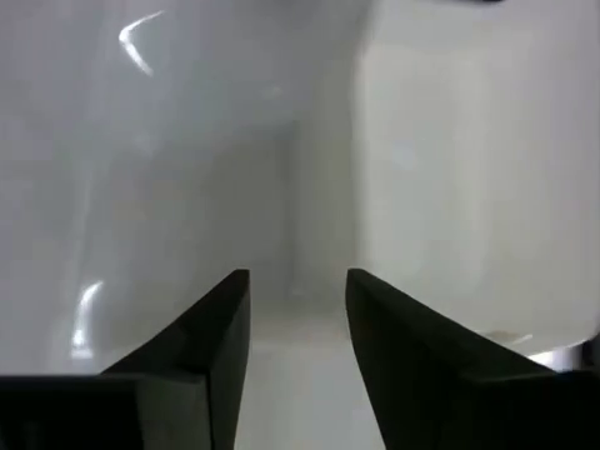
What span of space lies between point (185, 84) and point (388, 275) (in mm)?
232

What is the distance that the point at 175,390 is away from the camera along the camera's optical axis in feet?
0.154

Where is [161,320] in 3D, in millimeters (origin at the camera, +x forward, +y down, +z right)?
(291, 70, -101)

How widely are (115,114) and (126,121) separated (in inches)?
0.40

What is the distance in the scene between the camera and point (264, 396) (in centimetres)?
30.7

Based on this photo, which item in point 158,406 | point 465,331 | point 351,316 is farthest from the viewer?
point 351,316

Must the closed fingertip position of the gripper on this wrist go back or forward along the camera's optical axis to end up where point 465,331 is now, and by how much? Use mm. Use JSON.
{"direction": "back", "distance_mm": 36}

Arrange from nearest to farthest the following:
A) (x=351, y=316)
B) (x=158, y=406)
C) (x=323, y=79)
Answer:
(x=158, y=406) < (x=351, y=316) < (x=323, y=79)

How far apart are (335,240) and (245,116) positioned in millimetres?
128

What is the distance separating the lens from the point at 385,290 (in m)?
0.092

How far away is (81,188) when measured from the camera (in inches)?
11.34

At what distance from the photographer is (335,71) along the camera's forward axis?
377 millimetres

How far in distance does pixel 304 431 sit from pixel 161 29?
0.342 meters

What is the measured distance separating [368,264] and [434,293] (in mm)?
60

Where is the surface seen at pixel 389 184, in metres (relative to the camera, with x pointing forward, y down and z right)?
(0.375, -0.037, 0.079)

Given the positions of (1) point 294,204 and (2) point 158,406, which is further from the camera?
(1) point 294,204

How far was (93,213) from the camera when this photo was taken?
0.288m

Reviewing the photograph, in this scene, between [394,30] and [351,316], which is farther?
[394,30]

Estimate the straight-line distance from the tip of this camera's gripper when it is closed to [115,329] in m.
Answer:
0.223

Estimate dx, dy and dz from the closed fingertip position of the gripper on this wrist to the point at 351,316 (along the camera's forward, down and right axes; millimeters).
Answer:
(-8, 4, 10)

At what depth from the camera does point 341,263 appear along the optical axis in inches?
13.61

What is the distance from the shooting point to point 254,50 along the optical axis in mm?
355

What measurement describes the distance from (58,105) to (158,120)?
0.073m

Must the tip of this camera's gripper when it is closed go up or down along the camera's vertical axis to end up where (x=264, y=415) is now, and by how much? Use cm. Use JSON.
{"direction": "down", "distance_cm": 12.4}

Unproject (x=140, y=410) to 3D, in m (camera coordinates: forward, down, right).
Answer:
(0.036, 0.017, -0.014)

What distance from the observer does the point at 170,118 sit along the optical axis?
0.320 m

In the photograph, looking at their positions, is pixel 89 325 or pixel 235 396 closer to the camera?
pixel 235 396
